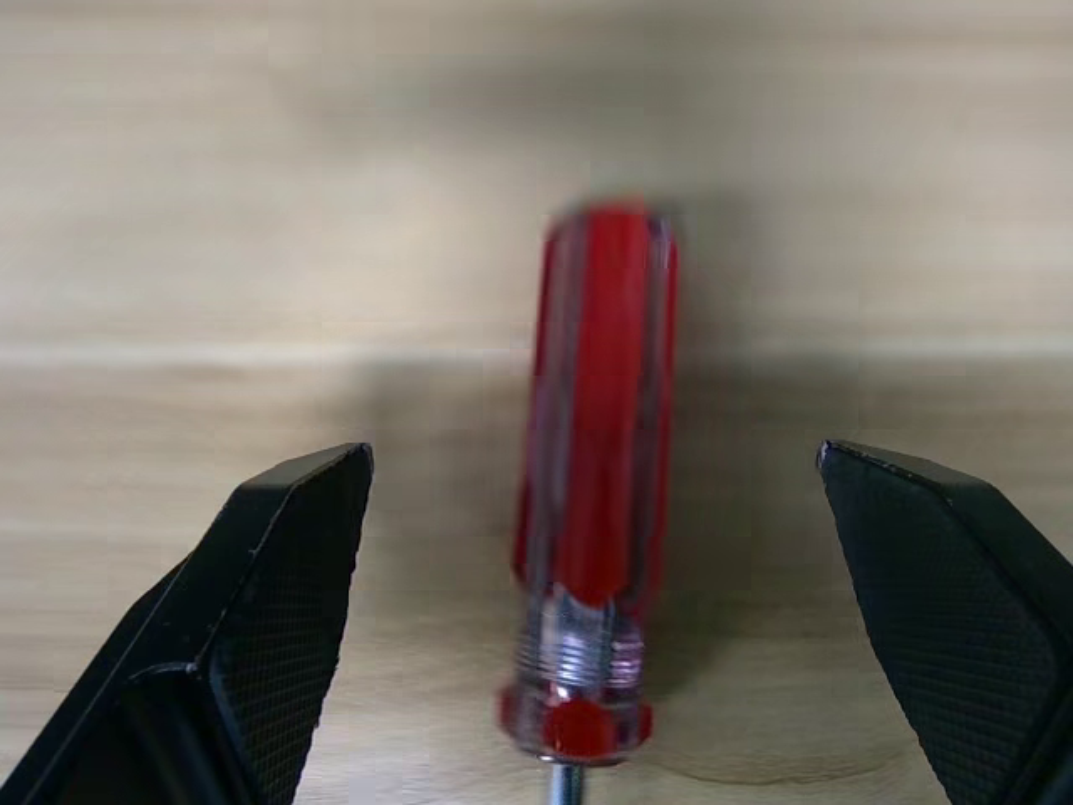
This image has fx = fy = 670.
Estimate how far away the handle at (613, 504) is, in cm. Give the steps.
Actual size ≈ 2.3 cm
Endpoints: (520, 497), (665, 508)
Size in pixels = √((665 − 520)² + (508 − 497)²) = 145 px
Distance from the camera = focal length × actual size / size in pixels = 670 × 2.3 / 145 = 10.6 cm
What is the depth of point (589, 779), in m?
0.108
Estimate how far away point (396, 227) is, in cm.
12.5
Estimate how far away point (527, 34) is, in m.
0.131
